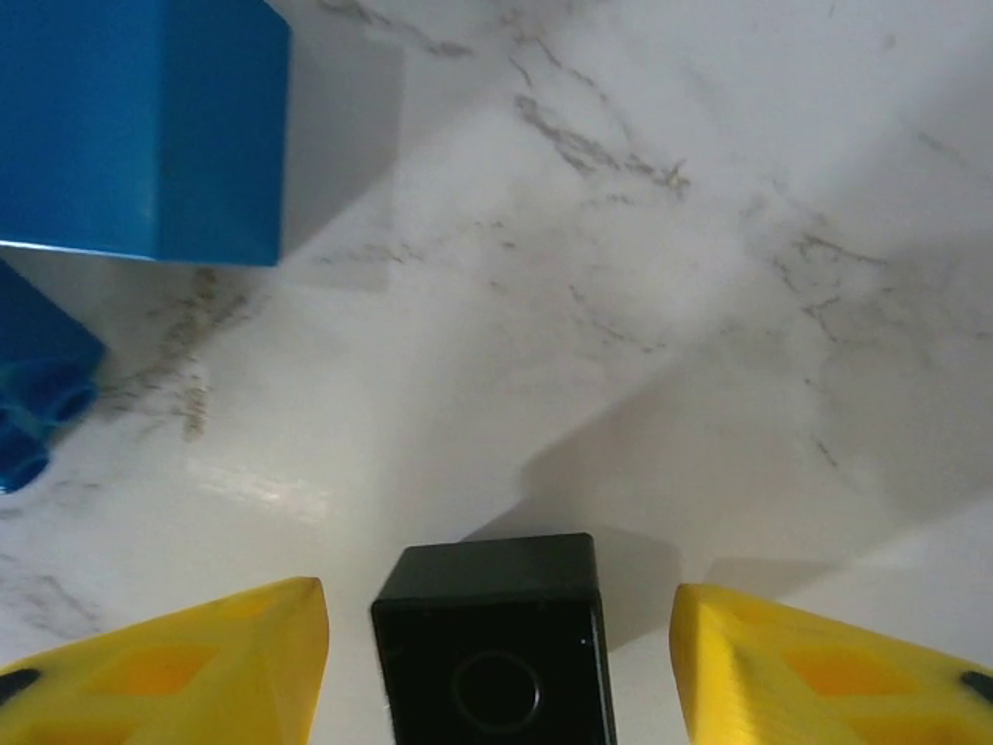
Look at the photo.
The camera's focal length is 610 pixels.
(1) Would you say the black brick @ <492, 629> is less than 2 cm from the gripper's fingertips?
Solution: Yes.
